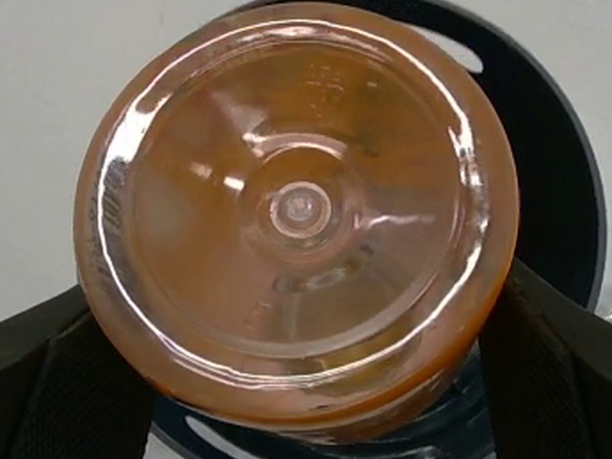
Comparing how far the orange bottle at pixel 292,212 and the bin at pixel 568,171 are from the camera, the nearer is the orange bottle.
